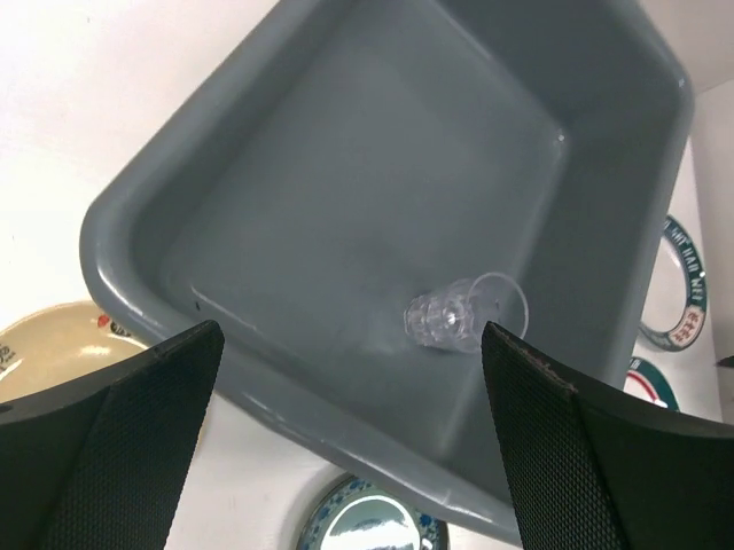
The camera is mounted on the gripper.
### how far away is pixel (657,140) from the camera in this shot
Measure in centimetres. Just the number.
46.5

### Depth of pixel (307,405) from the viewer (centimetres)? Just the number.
23.6

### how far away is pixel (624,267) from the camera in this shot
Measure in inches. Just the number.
15.8

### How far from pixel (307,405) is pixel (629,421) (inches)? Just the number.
7.4

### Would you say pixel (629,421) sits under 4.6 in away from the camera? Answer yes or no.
yes

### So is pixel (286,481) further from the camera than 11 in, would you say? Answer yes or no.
yes

